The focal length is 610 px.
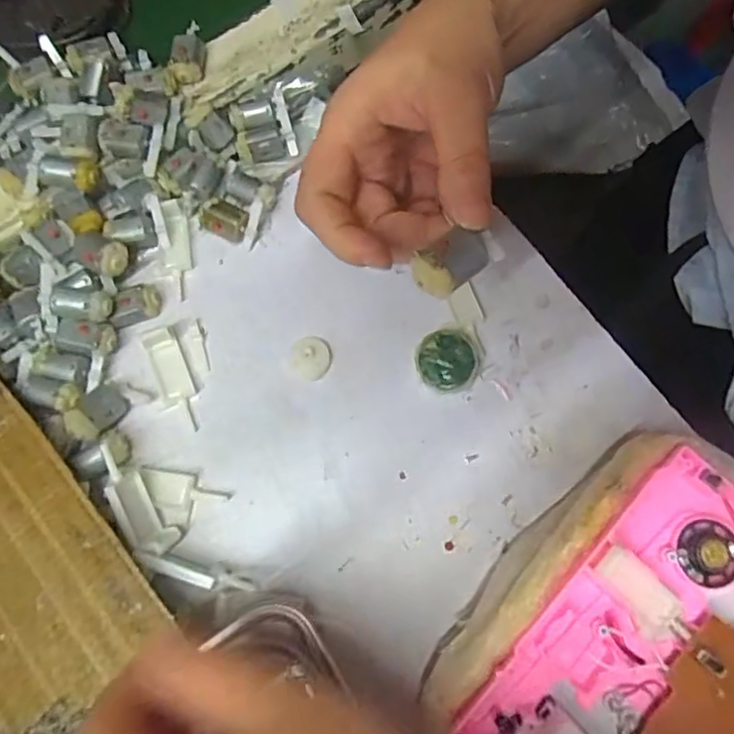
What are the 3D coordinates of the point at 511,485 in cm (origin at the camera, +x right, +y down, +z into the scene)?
(7.6, 6.1, 32.9)

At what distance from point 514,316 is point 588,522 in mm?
118

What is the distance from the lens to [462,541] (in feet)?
1.065

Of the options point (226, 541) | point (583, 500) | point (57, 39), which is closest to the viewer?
point (583, 500)

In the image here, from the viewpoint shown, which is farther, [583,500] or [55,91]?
[55,91]

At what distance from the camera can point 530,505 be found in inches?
12.83

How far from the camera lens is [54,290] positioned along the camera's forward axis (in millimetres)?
326

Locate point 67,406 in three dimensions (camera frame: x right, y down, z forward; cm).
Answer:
(-15.6, 1.9, 32.9)

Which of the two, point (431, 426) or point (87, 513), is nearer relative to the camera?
point (87, 513)

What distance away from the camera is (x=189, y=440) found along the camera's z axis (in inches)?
13.37

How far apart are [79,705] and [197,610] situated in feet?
0.188

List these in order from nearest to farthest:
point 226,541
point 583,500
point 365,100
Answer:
point 365,100, point 583,500, point 226,541

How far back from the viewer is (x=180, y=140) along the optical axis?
0.365m

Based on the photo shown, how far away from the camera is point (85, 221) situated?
33.9cm

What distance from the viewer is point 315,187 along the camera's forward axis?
0.234 meters

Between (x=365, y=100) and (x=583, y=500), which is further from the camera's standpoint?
(x=583, y=500)

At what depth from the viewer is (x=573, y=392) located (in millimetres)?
337

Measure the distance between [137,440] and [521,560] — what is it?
0.678ft

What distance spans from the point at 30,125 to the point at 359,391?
0.252 m

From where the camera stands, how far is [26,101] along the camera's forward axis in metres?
0.380

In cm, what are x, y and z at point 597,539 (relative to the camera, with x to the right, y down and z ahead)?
(10.3, 7.5, 27.9)

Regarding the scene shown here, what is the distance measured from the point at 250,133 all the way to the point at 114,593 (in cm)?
25.3

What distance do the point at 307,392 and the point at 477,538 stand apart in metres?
0.117
